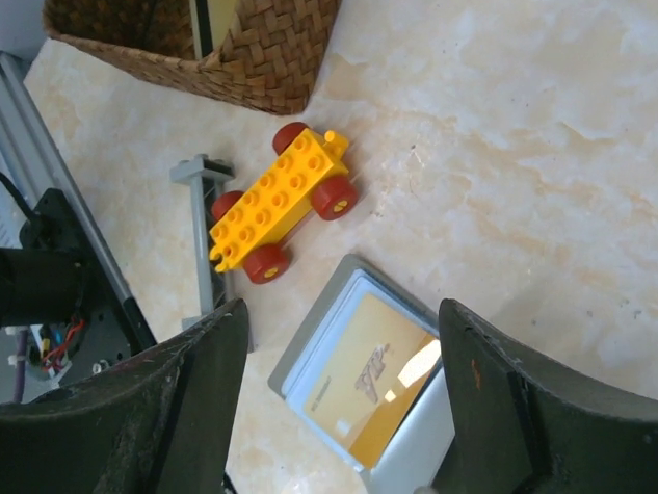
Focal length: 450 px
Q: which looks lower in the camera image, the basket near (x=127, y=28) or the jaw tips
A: The jaw tips
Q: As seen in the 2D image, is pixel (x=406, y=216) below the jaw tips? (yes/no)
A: No
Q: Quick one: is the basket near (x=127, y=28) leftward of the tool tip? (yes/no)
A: Yes
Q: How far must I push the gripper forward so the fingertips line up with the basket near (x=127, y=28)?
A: Approx. 29.4 centimeters
